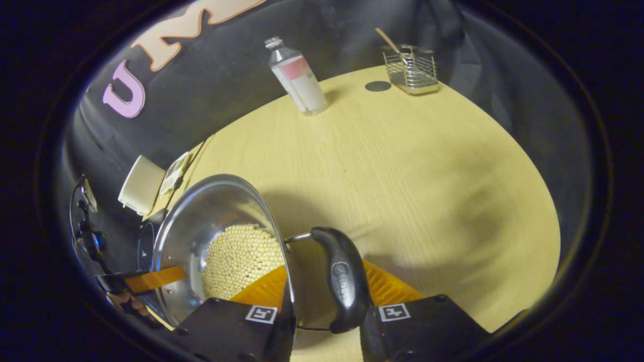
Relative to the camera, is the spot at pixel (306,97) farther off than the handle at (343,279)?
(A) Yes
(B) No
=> A
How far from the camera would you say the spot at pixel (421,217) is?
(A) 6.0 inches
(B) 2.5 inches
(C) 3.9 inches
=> A
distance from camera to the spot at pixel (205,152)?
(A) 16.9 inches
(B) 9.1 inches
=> A
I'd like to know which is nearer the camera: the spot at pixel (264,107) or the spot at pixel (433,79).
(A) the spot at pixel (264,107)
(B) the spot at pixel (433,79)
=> B
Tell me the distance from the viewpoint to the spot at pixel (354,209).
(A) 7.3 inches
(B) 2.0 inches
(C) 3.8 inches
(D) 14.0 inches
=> A
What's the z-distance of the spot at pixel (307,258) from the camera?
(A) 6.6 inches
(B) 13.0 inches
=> A
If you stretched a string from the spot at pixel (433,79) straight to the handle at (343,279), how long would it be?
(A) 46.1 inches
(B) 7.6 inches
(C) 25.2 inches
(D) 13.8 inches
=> D
